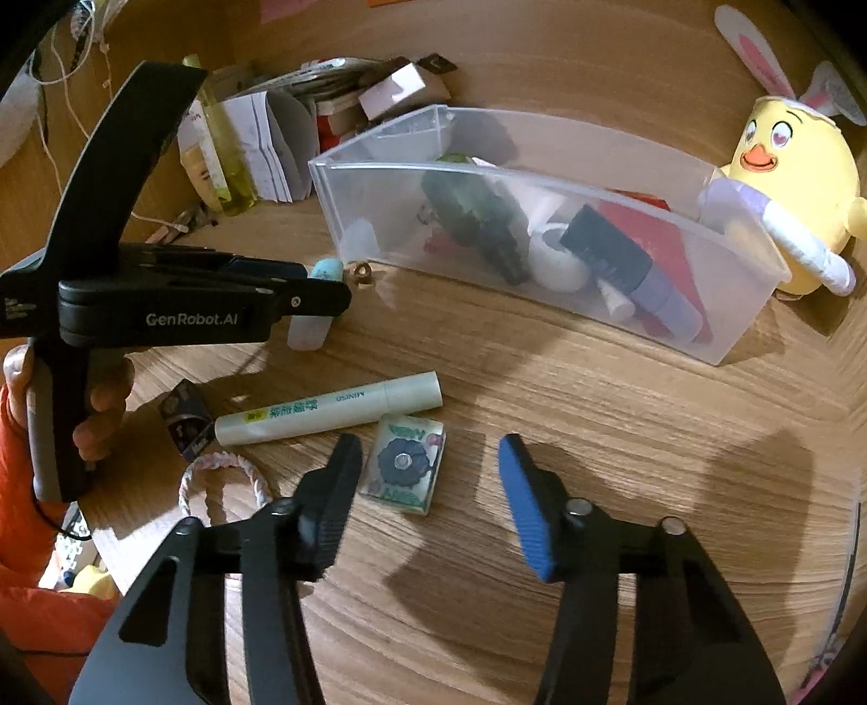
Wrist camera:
(1) If you slide a sheet of paper down over the printed photo from its top edge, which of the white MINISO tube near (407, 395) or the yellow bottle near (233, 184) gets hidden first?
Solution: the yellow bottle
(2) The white MINISO tube is not as close as the yellow bottle near (233, 184) to which side edge of the photo, right or left?
Solution: left
(3) If the arm drove the camera straight at either of the white MINISO tube or the yellow bottle near (233, 184) at the same speed, which would leave more time to stop before impact?
Solution: the yellow bottle
(4) Ranking the objects by how close they appear to the image's bottom edge, closest first, does the white MINISO tube rank above the yellow bottle near (233, 184)?
Solution: yes
(5) With only the camera's flash lighting them and equally reflective surfaces, which should I tell someone will look dimmer, the yellow bottle near (233, 184) or the white MINISO tube?
Solution: the yellow bottle
(6) If a bug swapped left and right in a detector, which object would it wrongly call the right one, the yellow bottle near (233, 184) or the white MINISO tube?
Solution: the yellow bottle
